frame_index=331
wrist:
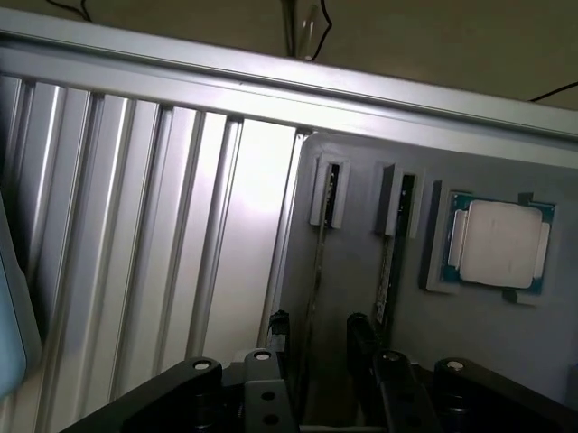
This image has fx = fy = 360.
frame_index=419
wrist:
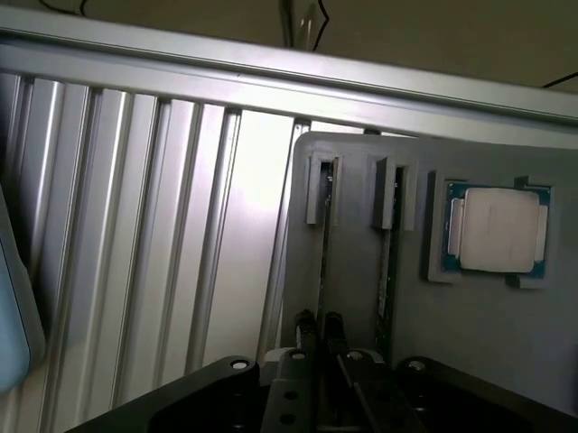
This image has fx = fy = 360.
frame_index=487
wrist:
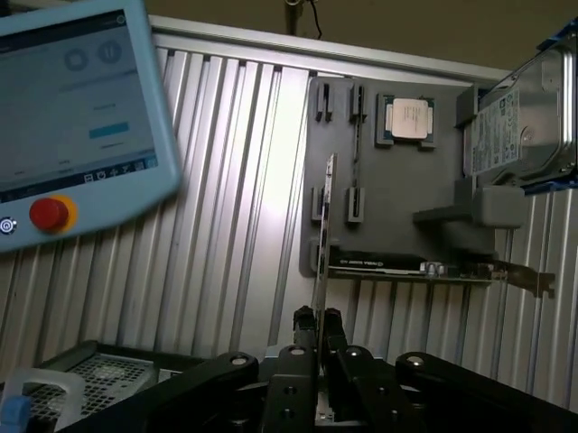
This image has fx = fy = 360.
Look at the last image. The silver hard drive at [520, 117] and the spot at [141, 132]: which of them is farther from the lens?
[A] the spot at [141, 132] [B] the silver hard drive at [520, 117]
A
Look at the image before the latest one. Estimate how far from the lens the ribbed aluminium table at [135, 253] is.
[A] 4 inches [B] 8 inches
B
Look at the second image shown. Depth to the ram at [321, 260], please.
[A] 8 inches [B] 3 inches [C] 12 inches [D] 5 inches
A
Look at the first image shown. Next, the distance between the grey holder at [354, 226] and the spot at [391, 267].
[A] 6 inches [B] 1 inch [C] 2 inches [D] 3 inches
B
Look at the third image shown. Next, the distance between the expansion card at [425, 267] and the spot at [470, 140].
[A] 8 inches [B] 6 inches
B
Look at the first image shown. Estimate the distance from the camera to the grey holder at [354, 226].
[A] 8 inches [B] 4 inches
A
